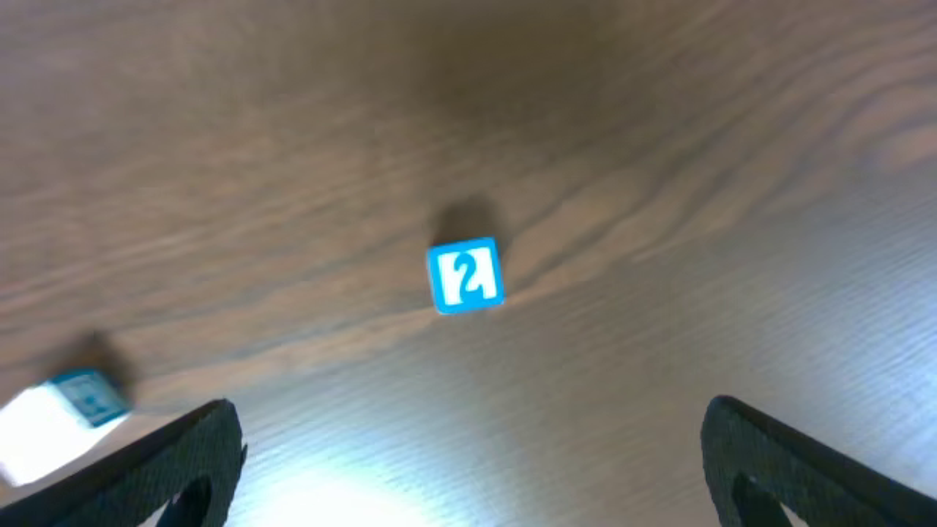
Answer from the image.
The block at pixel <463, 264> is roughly three centimetres across.
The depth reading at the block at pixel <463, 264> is twenty-one centimetres.
